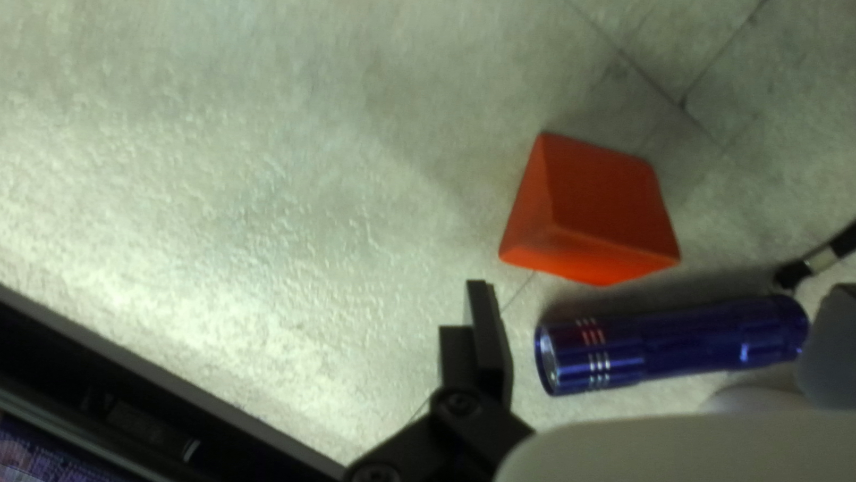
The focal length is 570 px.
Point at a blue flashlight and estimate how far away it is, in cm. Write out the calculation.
Position in the image: (671, 343)
Edge pixels: (667, 309), (677, 375)
Size in the image = sqrt((677 - 667)^2 + (375 - 309)^2) = 67 px
True size: about 2.2 cm
Distance from the camera = focal length * true size / size in the image = 570 * 2.2 / 67 = 18.7 cm
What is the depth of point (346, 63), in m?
0.166
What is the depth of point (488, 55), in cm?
16.9
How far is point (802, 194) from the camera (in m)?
0.194
